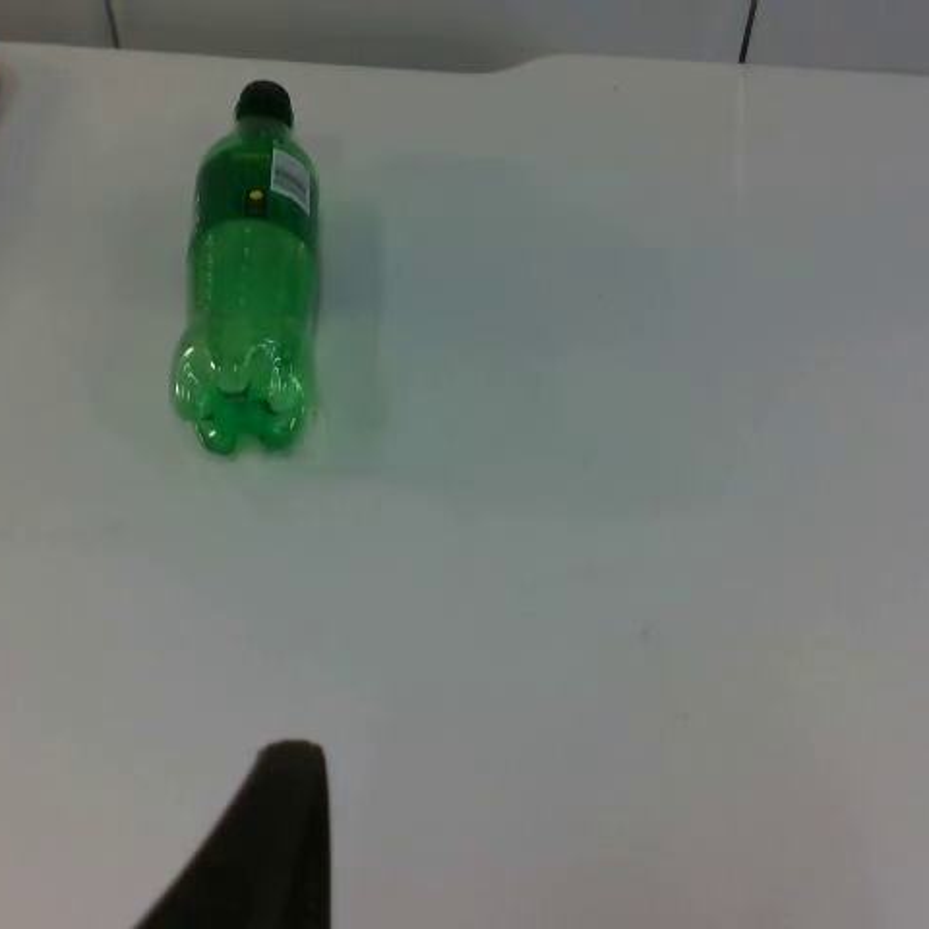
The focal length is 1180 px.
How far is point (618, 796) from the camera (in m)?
0.411
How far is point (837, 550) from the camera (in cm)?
47.8
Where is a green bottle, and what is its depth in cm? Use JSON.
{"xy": [240, 372], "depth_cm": 48.9}
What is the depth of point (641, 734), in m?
0.427
